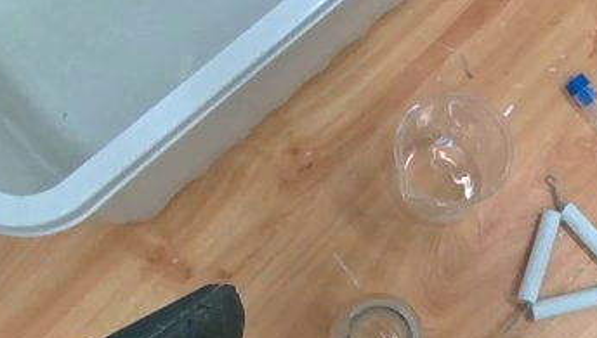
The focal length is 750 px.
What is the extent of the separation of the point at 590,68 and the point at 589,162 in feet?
0.192

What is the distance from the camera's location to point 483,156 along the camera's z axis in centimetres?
42.2

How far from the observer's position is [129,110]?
441 millimetres

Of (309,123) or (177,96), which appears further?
(309,123)

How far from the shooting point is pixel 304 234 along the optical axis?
420 mm

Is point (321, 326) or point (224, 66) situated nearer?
point (224, 66)

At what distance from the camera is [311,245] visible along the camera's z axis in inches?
16.46

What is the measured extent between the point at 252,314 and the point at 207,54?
148mm

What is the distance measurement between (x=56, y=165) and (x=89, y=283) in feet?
0.209

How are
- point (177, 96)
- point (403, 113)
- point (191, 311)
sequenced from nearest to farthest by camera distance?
point (191, 311) → point (177, 96) → point (403, 113)

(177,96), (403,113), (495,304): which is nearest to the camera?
(177,96)

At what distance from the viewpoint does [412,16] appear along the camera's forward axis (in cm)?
44.6

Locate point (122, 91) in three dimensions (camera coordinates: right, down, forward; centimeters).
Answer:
(-9.4, -4.2, 44.4)

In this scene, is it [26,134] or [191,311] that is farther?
[26,134]

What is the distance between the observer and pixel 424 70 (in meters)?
0.437

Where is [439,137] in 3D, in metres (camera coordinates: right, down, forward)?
(0.082, -0.018, 0.427)

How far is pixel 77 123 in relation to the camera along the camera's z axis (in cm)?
44.1

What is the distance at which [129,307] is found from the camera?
0.417 meters

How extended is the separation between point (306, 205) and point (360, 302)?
2.43 inches

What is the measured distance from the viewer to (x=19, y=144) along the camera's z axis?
15.34 inches

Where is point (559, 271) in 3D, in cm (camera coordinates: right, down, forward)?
(14.7, 5.7, 40.3)

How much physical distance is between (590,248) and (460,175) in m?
0.086

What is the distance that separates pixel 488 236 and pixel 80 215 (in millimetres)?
221
